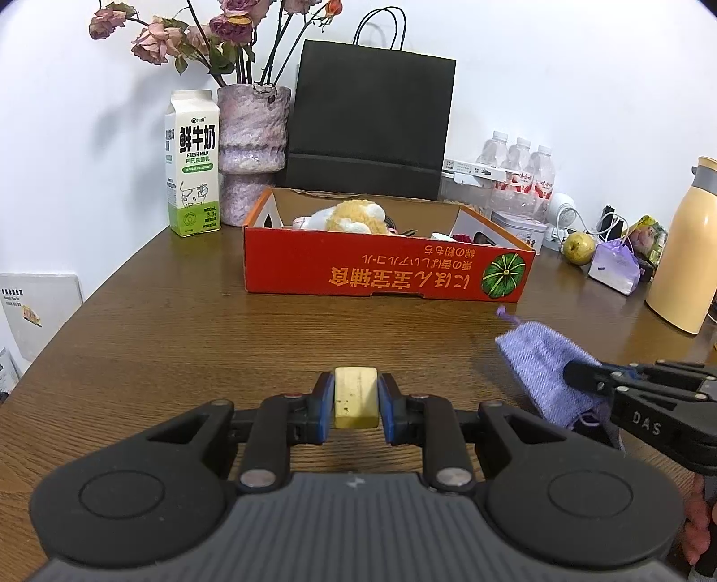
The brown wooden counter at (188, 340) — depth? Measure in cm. 25.1cm
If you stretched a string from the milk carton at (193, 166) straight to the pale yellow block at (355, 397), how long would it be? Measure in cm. 44.5cm
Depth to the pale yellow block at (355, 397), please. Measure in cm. 13.5cm
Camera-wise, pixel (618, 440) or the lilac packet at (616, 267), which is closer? Pixel (618, 440)
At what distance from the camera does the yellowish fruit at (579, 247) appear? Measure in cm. 54.9cm
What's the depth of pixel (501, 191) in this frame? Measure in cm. 60.7cm
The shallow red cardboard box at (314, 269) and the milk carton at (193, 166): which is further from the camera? The milk carton
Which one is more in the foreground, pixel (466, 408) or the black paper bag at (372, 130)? Pixel (466, 408)
